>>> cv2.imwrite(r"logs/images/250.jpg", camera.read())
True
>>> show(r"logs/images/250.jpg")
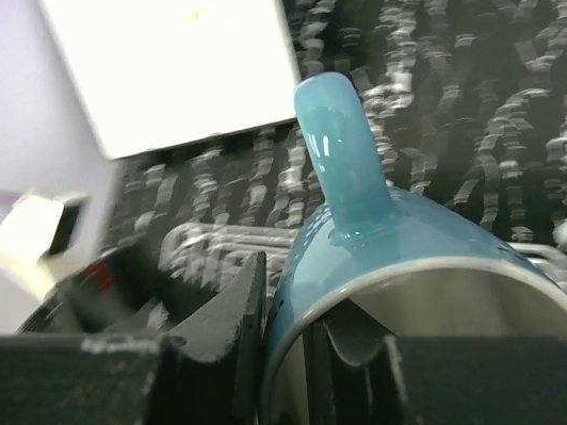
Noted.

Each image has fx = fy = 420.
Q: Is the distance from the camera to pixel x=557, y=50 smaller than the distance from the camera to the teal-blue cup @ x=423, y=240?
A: no
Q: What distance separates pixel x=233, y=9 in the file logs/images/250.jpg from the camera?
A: 53.1 centimeters
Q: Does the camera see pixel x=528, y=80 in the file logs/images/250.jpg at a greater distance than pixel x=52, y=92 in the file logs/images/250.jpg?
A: no
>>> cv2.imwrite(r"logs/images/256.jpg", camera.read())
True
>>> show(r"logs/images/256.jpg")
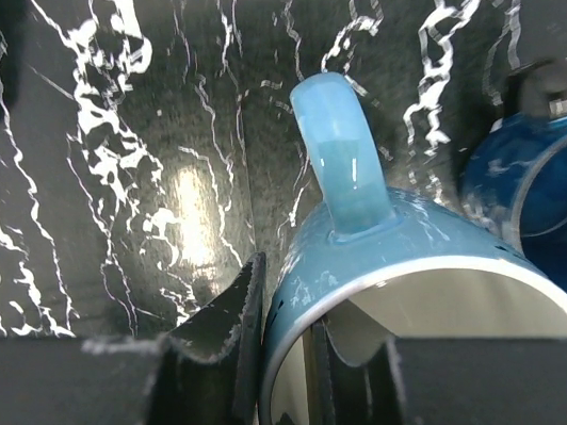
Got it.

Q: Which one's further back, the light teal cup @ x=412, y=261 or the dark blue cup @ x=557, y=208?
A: the dark blue cup
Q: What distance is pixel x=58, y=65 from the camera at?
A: 27.1 centimeters
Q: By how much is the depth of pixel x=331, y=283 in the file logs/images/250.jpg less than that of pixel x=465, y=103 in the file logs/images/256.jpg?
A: 16.4 centimeters
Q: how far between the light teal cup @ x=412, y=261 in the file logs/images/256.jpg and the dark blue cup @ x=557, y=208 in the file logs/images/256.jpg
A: 22.9 centimeters
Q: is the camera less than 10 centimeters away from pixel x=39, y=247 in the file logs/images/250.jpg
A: no
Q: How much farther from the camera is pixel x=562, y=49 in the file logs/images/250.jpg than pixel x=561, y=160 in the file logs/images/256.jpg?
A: 16.0 centimeters
